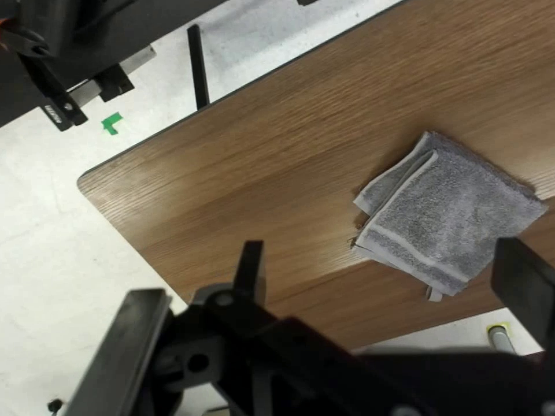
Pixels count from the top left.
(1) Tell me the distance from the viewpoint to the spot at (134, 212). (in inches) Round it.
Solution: about 23in
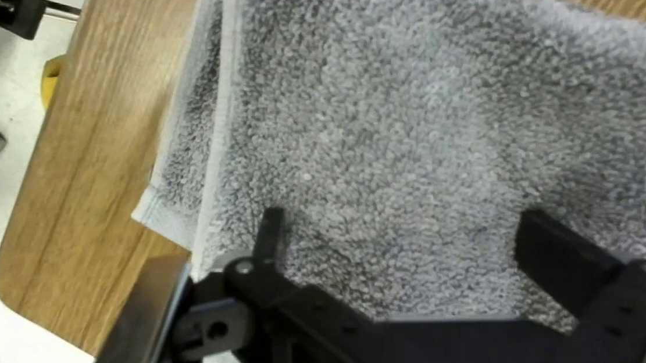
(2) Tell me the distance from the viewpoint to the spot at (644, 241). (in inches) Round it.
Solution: about 6in
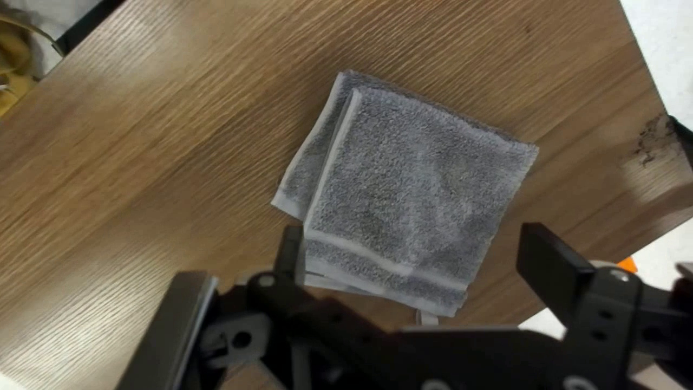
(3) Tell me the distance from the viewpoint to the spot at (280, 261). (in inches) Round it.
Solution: about 5in
